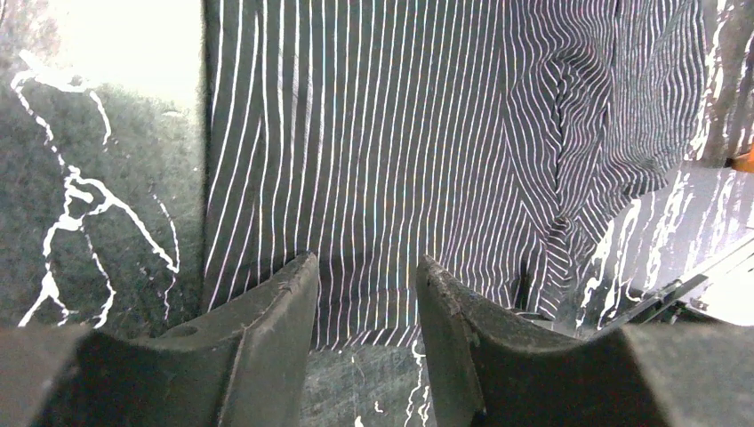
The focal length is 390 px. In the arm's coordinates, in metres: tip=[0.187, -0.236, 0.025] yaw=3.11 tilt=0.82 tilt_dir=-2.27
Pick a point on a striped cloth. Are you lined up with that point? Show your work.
Striped cloth: pixel (448, 129)
Where the gripper would land if lowered vertically: (346, 252)
Error right in the picture ≈ 0.053 m
Error up in the picture ≈ 0.049 m
Picture right, in the arm's axes = (cos(yaw), sin(yaw)) = (cos(3.11), sin(3.11)) = (-1.000, 0.032)
Picture up, in the arm's axes = (-sin(yaw), cos(yaw)) = (-0.032, -1.000)
Move = error right × picture right + error up × picture up = 0.053 × (-1.000, 0.032) + 0.049 × (-0.032, -1.000) = (-0.055, -0.047) m
New position = tip + move = (0.187, -0.236) + (-0.055, -0.047) = (0.132, -0.283) m
Length of the move = √((-0.055)² + (-0.047)²) = 0.072 m
Lined up (within 0.02 m)? 0.072 ≥ 0.02, so no
